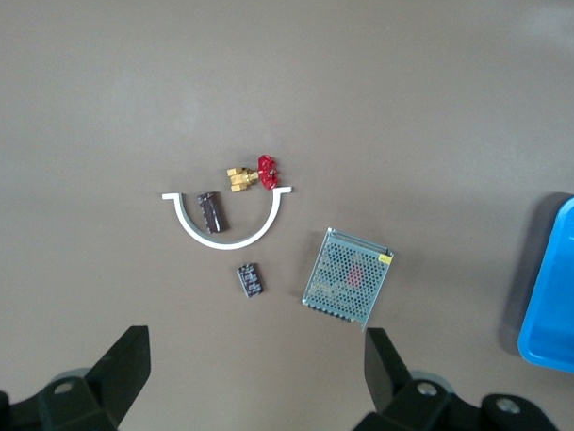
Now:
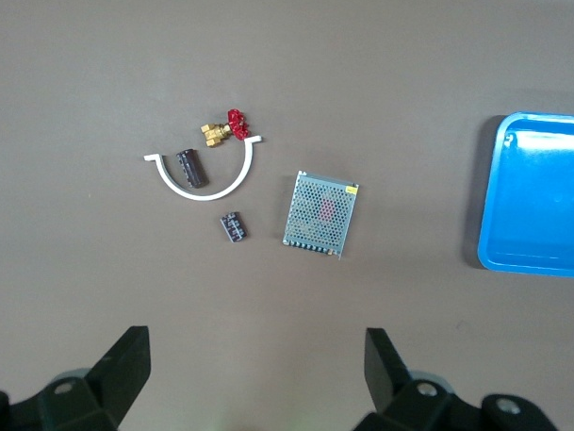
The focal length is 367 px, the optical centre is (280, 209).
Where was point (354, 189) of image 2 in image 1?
[388, 258]
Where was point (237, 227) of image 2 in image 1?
[254, 282]
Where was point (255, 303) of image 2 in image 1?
[265, 362]
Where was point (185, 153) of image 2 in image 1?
[207, 196]
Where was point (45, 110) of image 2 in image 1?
[63, 132]
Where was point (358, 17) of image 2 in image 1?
[415, 67]
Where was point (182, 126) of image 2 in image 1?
[206, 165]
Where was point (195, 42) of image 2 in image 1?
[231, 77]
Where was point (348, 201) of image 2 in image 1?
[380, 270]
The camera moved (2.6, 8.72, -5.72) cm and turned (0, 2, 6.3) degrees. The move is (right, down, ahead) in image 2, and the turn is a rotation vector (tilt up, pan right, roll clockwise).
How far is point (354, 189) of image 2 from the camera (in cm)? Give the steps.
Same point in image 1: (388, 258)
Lens distortion: small
Corrected for the turn = (388, 258) rotated by (0, -2, -6.3) degrees = (379, 246)
Shift in y = 246 - 189 = 57 px
Pixels from centre = 246 - 209 = 37 px
Depth = (focal length * move down - pixels from centre * move ahead) / shift = (367 * 8.72 - 37 * (-5.72)) / 57 = (3200.24 - (-211.64)) / 57 = 3411.88 / 57 = 59.9 cm
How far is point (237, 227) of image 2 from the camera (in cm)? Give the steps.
Same point in image 1: (254, 282)
Lens distortion: small
Corrected for the turn = (254, 282) rotated by (0, -2, -6.3) degrees = (249, 285)
Shift in y = 285 - 227 = 58 px
Pixels from centre = 285 - 209 = 76 px
Depth = (focal length * move down - pixels from centre * move ahead) / shift = (367 * 8.72 - 76 * (-5.72)) / 58 = (3200.24 - (-434.72)) / 58 = 3634.96 / 58 = 62.7 cm
